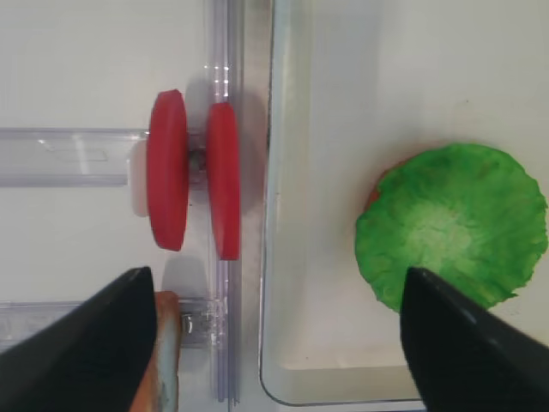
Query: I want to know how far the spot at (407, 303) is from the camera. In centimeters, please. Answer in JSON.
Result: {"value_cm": 11.4}
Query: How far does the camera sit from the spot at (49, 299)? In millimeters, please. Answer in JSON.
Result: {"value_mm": 277}
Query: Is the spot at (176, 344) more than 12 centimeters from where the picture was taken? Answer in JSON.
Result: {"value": true}
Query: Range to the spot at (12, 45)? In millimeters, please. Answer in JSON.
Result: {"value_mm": 232}
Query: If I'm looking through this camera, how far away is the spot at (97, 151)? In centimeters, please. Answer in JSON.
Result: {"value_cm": 25.2}
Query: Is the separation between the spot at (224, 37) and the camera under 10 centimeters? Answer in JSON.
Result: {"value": false}
